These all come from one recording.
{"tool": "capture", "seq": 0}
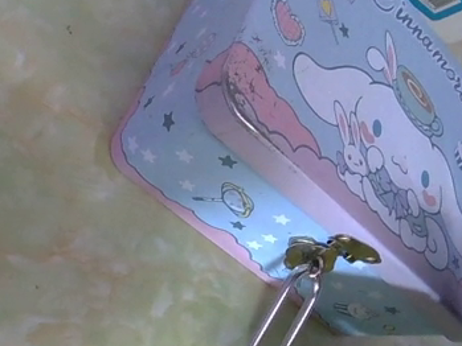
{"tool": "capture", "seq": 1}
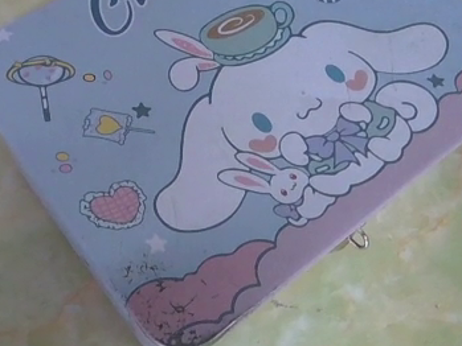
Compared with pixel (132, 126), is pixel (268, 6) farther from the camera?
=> Yes
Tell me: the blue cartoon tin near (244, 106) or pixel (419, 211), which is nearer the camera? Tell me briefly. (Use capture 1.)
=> The closer one is the blue cartoon tin near (244, 106).
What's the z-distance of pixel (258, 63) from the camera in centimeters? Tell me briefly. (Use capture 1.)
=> 18.7 cm or so.
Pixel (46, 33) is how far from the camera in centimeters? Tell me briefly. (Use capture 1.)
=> Maybe 17.7 cm.
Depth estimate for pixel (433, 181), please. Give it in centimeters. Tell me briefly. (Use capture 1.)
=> It's 26.8 cm away.
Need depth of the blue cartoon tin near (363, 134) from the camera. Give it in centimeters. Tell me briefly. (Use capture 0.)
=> I'd estimate 20.5 cm.
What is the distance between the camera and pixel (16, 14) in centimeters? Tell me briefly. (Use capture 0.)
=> Depth: 19.8 cm.
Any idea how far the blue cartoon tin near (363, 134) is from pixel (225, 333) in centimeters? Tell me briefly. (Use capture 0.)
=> About 10.4 cm.
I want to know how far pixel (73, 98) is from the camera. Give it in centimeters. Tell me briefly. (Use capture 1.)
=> It's about 16.9 cm away.
